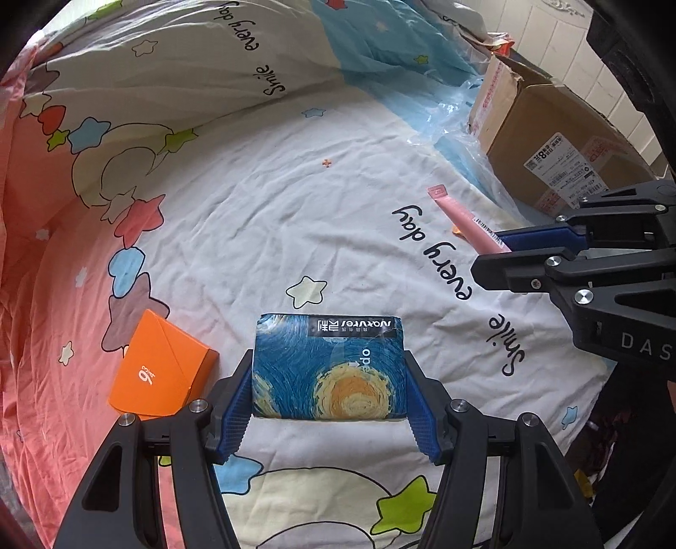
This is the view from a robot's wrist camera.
<question>The spot at (x=198, y=258) is how far from the camera? [centimetres]</question>
<answer>approx. 23.4 cm</answer>
<question>Which object lies further away from the lens, the spot at (x=261, y=388) or the spot at (x=223, y=160)?</question>
<answer>the spot at (x=223, y=160)</answer>
<question>How far away does the spot at (x=211, y=209) sit from the point where this was shot? [centimetres]</question>
<answer>approx. 25.5 cm</answer>
<question>Would you say the spot at (x=287, y=353) is behind the spot at (x=496, y=182), depth-wise, from the camera's view? True or false?</question>
<answer>false</answer>
